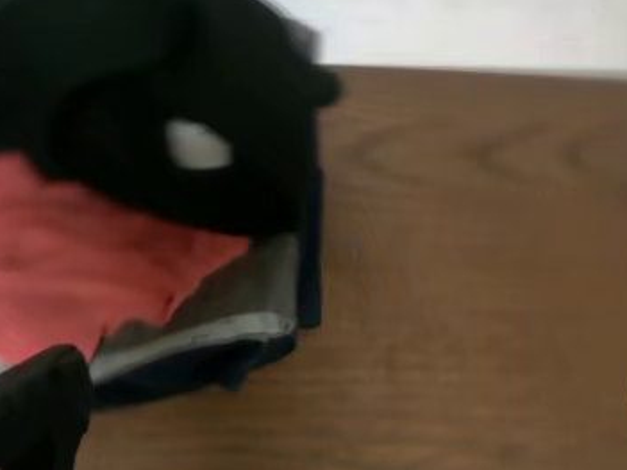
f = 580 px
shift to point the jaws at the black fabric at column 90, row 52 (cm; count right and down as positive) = (-12, -1)
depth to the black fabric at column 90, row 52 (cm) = 25
